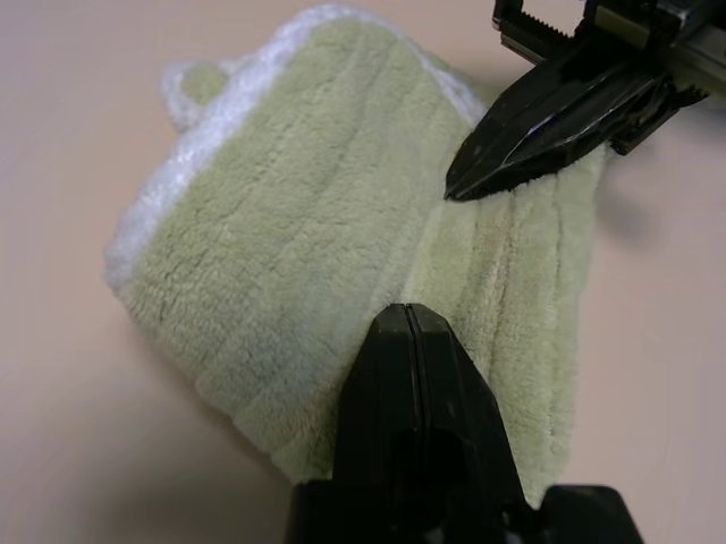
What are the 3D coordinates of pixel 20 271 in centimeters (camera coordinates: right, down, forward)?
(-11.0, -0.2, 14.3)

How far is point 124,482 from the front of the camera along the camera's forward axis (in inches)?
4.48

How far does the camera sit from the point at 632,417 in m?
0.131

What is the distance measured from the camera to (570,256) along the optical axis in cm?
14.0

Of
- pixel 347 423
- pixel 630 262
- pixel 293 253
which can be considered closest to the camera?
pixel 347 423

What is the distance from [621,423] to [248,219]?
0.121 meters

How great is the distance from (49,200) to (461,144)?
15.1cm

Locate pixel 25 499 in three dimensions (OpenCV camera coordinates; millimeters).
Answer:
(-82, 54, 108)

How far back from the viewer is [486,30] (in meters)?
0.262

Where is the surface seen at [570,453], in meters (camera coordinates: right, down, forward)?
(0.055, 0.047, 0.118)

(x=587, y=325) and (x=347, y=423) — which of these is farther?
(x=587, y=325)

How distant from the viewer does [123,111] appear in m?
0.191

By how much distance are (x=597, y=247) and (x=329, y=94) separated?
112mm

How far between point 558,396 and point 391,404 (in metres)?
0.060

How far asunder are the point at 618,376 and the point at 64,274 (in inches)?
7.05

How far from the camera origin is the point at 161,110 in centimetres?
19.4

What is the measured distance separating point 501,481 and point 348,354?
0.055 m

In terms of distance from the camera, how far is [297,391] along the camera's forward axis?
0.106 m

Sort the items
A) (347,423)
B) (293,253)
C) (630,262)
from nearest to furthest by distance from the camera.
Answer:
(347,423) → (293,253) → (630,262)

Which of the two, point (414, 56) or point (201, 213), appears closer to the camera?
point (201, 213)

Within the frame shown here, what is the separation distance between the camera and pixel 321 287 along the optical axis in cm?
11.9

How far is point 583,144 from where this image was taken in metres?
0.155
